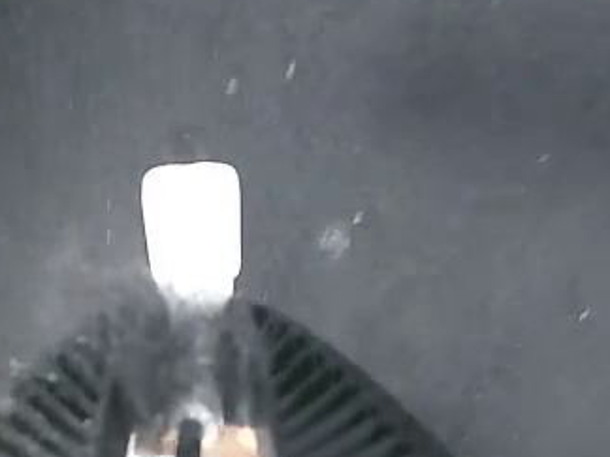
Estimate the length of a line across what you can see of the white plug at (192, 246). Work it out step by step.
Actual size ≈ 2.1 cm
Endpoints: (192, 164), (192, 305)
Size in the image = 305 - 164 = 141 px
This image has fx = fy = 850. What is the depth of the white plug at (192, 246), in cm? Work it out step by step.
Distance from the camera = focal length * actual size / size in the image = 850 * 2.1 / 141 = 12.7 cm
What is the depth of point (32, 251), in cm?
22.1
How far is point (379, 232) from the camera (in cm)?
21.3
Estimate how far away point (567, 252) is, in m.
0.21
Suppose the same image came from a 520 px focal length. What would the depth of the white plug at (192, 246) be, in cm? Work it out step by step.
Distance from the camera = focal length * actual size / size in the image = 520 * 2.1 / 141 = 7.7 cm
